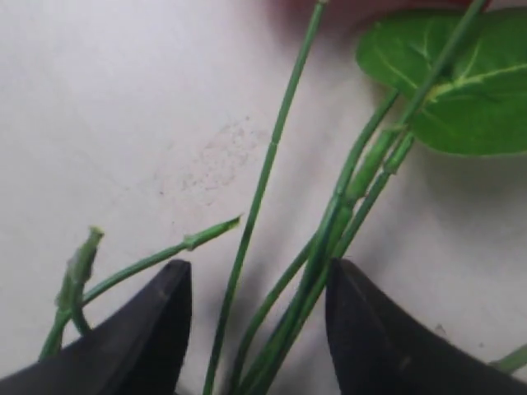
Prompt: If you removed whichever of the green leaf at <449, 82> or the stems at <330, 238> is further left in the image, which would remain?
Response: the green leaf

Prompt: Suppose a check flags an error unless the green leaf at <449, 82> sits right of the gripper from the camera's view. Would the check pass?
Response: yes

